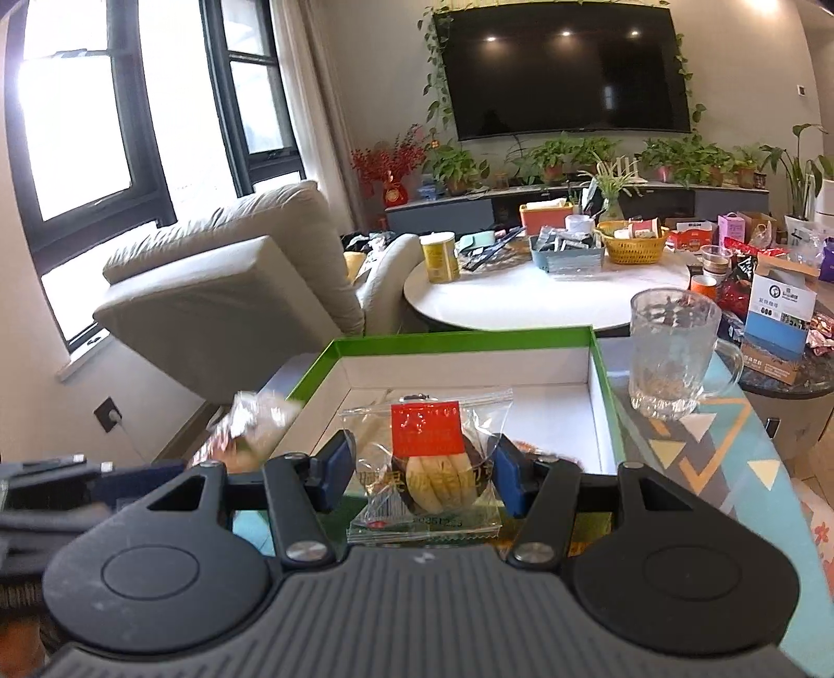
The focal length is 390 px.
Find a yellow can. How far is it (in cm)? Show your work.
Position in the image: (439, 258)
Endpoints: (436, 232), (444, 282)
Apparent size = sqrt((444 - 436)^2 + (282 - 232)^2) = 51 px
True size ≈ 12.8 cm
Depth = focal length * true size / apparent size = 390 * 12.8 / 51 = 97.9 cm
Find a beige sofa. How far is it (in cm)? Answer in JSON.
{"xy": [235, 282], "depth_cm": 53.0}
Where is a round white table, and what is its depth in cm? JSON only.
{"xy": [522, 303], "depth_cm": 77.8}
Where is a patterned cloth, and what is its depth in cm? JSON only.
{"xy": [730, 444], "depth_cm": 24.9}
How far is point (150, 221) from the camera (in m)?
1.154
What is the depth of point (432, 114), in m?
2.151
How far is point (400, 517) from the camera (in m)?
0.117
